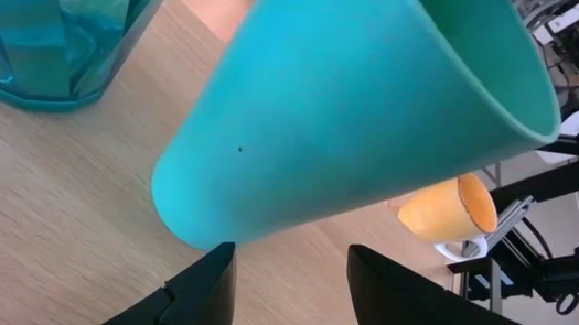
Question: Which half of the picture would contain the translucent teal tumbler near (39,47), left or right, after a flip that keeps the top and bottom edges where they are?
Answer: Right

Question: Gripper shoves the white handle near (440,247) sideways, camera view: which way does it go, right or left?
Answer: Right

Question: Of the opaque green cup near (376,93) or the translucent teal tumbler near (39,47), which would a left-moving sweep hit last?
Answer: The translucent teal tumbler

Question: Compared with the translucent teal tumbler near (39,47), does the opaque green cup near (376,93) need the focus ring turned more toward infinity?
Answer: No

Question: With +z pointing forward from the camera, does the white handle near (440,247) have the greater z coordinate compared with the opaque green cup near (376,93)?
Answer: Yes

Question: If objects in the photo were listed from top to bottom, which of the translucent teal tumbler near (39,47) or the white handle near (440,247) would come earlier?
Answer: The translucent teal tumbler

